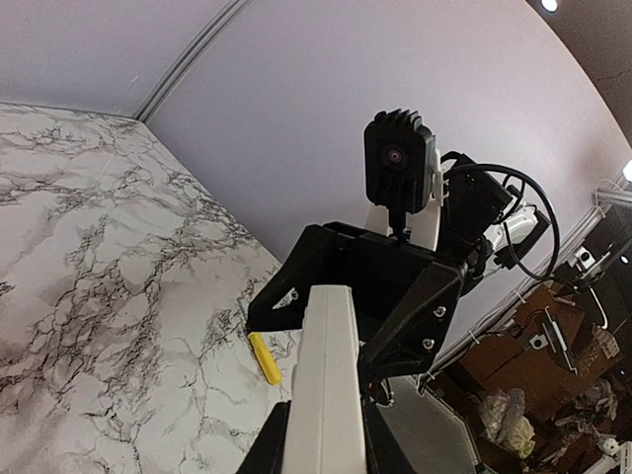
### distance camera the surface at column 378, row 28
65.9 cm

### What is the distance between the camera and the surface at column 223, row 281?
51.9 cm

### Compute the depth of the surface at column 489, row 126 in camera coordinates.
68.0 cm

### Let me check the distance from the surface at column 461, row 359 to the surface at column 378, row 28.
219.2 cm

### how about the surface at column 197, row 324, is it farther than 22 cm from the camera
yes

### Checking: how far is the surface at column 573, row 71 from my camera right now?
61.4 cm

